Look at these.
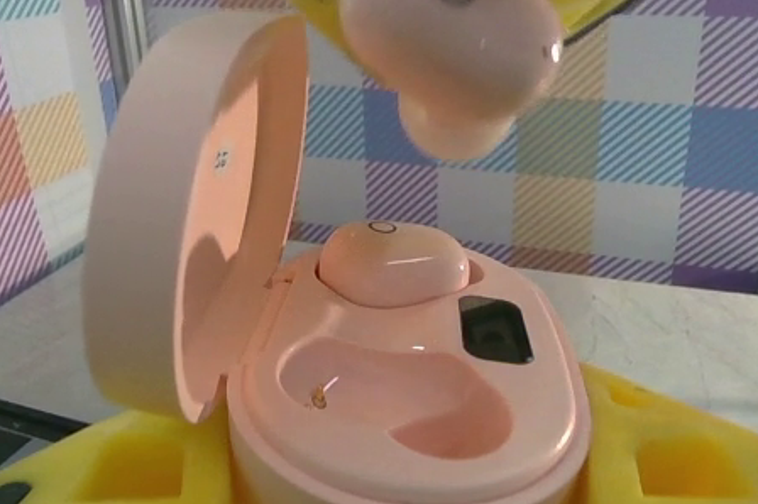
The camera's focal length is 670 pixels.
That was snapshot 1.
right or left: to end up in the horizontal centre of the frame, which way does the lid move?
right

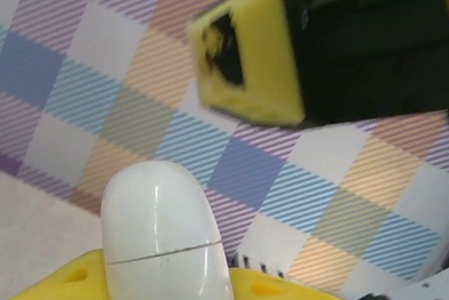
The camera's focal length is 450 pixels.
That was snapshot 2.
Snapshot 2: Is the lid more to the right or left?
left

